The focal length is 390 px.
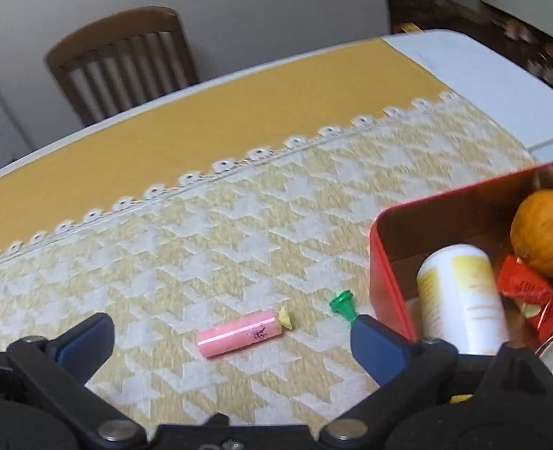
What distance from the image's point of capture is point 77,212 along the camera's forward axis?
36.3 centimetres

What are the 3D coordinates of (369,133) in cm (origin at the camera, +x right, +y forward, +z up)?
(8.8, 35.0, 8.4)

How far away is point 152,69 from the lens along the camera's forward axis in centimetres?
97.8

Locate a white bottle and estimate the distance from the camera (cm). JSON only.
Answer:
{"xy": [461, 294], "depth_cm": 17.6}

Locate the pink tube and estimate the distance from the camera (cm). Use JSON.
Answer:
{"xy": [239, 332], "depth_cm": 22.9}

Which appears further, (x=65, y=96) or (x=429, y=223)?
(x=65, y=96)

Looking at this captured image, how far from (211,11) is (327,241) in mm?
984

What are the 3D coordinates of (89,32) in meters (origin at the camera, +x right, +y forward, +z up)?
(-0.498, 0.879, 0.532)

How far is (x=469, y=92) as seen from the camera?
1.211 feet

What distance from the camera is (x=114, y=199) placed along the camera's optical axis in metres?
0.363

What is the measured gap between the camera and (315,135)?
36.3cm

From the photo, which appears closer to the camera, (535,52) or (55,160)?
(55,160)

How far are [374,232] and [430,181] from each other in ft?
0.429

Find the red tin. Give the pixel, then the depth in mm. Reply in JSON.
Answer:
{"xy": [386, 267], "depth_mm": 182}

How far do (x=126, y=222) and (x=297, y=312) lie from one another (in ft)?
0.609

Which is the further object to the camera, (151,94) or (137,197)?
(151,94)

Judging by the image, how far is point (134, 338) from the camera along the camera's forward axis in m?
0.255

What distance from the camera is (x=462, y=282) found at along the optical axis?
0.586 ft

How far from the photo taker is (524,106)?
34.2 cm

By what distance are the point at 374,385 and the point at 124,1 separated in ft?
3.631
